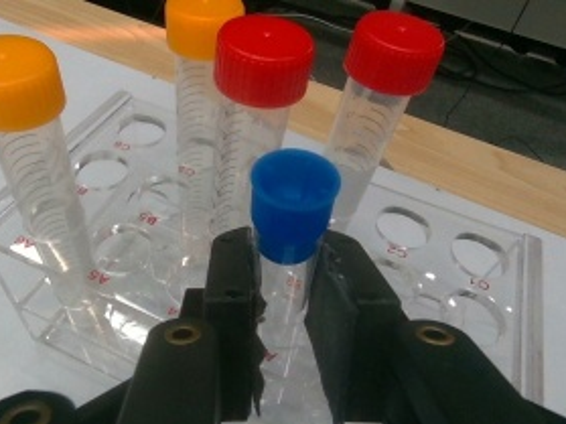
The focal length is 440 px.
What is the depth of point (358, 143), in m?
0.118
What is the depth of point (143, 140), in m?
0.158
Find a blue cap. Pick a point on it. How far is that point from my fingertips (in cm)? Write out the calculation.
Where the fingertips would meet: at (273, 268), depth ≈ 11.2 cm
Blue cap: at (295, 177), depth ≈ 6.8 cm
Ahead = object depth - fingertip depth = 6.8 - 11.2 = -4.4 cm
Right of the fingertips ≈ 0.0 cm
Down from the fingertips ≈ -1.7 cm
Straight-line distance = √(ahead² + right² + down²) = √((-4.4)² + 0.0² + (-1.7)²) = 4.7 cm
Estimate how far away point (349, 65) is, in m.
0.106
